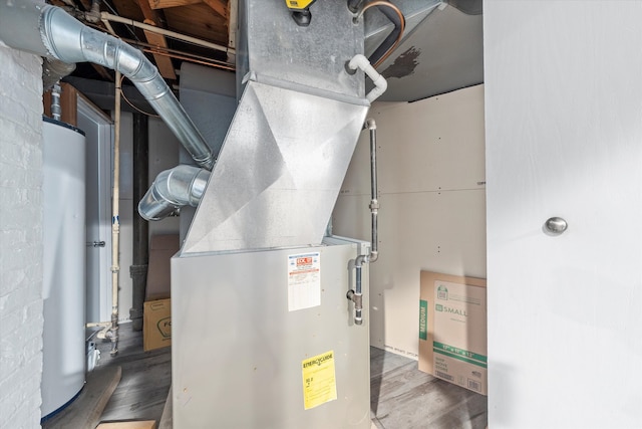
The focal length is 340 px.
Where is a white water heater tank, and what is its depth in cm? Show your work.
Location: (62, 265)
Endpoints: (60, 408), (64, 125)
Span in the image = √((64 − 60)² + (408 − 125)²) = 283 px
Physical span ≈ 125.5 cm
Distance = focal length × physical span / span in the image = 340 × 125.5 / 283 = 150.8 cm
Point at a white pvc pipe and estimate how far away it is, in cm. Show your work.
Location: (371, 73)
Endpoints: (355, 55), (381, 93)
Span in the image = √((381 − 355)² + (93 − 55)²) = 46 px
Physical span ≈ 16.7 cm
Distance = focal length × physical span / span in the image = 340 × 16.7 / 46 = 123.4 cm
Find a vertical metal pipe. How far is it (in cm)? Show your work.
Location: (115, 223)
Endpoints: (113, 354), (117, 70)
Span in the image = √((117 − 113)² + (354 − 70)²) = 284 px
Physical span ≈ 167.4 cm
Distance = focal length × physical span / span in the image = 340 × 167.4 / 284 = 200.4 cm
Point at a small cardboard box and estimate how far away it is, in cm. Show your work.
Location: (453, 330)
Endpoints: (445, 274), (462, 386)
Span in the image = √((462 − 445)² + (386 − 274)²) = 113 px
Physical span ≈ 62.3 cm
Distance = focal length × physical span / span in the image = 340 × 62.3 / 113 = 187.5 cm
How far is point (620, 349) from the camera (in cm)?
80.1
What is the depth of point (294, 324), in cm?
124.8
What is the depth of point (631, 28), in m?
0.776
